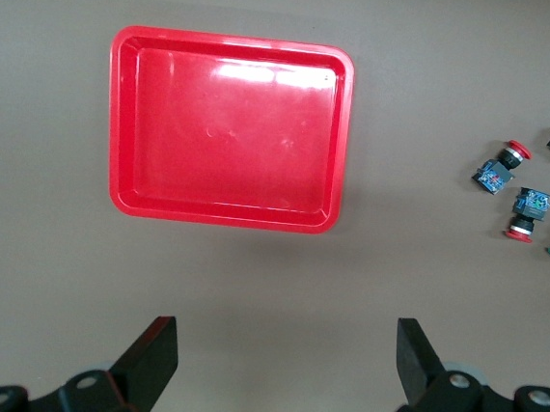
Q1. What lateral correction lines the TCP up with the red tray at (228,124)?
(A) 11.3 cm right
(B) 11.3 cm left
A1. (B)

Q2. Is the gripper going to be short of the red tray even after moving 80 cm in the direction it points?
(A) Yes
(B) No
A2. (B)

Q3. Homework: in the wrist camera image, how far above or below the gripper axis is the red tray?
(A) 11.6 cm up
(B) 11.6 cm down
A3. (A)

